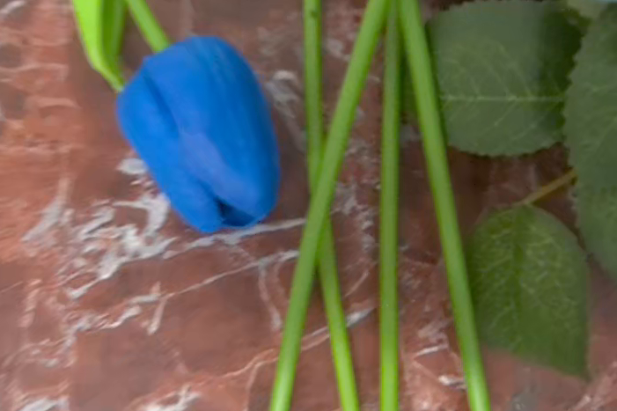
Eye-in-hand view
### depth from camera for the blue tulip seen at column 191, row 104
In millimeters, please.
Approximately 135 millimeters.

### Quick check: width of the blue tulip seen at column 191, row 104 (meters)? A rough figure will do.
Approximately 0.03 meters.

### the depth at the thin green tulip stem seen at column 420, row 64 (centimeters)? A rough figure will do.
Approximately 14 centimeters.

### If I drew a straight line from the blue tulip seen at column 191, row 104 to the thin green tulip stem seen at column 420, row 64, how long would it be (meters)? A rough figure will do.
Approximately 0.06 meters.

